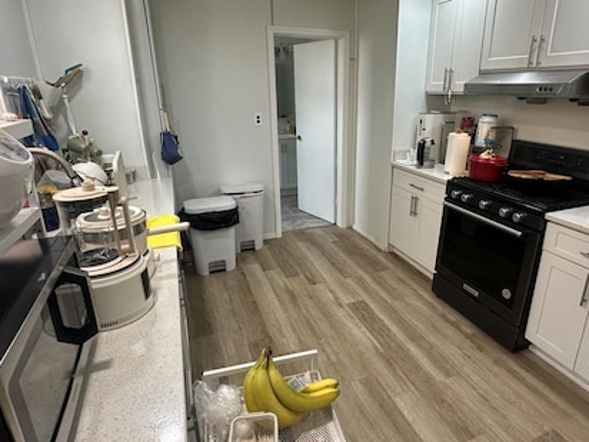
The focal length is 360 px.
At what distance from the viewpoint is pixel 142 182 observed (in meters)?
2.68

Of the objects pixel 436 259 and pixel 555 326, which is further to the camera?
pixel 436 259

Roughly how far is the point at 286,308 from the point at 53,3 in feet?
7.77

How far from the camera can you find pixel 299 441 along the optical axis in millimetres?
1315

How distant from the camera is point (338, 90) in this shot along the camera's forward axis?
361 centimetres

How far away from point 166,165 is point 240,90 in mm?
966

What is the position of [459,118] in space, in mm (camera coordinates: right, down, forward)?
(1406, -875, 2893)

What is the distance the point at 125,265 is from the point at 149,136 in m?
2.05

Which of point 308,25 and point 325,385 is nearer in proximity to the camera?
point 325,385

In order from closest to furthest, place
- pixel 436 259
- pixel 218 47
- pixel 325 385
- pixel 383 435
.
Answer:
1. pixel 325 385
2. pixel 383 435
3. pixel 436 259
4. pixel 218 47

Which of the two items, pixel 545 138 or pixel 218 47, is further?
pixel 218 47

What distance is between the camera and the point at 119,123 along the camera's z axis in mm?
2500

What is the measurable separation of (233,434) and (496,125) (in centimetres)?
256

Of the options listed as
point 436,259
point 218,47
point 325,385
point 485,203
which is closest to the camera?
point 325,385

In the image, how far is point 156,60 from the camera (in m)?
2.98

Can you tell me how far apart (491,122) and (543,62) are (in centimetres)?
56

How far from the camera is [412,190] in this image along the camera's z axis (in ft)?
9.37

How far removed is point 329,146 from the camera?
388cm

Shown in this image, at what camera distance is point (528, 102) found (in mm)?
2354

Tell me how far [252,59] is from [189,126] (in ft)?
2.73

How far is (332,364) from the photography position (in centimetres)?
208

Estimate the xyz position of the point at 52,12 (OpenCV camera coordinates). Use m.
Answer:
(-1.41, -1.23, 2.23)

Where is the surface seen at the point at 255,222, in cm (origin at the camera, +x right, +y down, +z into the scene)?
(-35, 0, 345)
